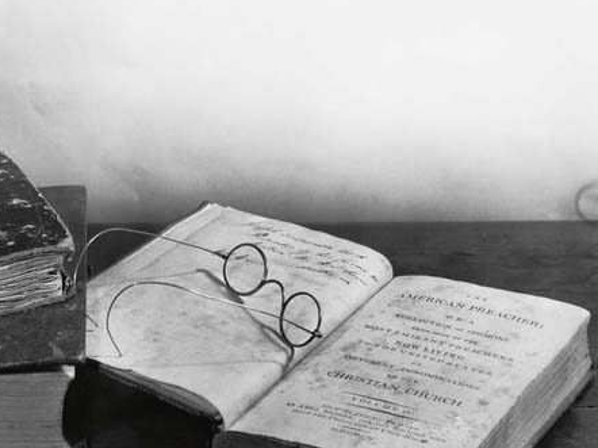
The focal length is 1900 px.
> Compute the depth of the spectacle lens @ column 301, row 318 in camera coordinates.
~1.101 m.
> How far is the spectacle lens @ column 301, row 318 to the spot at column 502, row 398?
~0.142 m.
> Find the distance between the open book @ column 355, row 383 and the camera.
~1.031 m.
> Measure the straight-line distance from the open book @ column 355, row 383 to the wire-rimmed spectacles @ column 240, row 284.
~0.139 m.
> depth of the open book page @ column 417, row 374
~1.038 m.
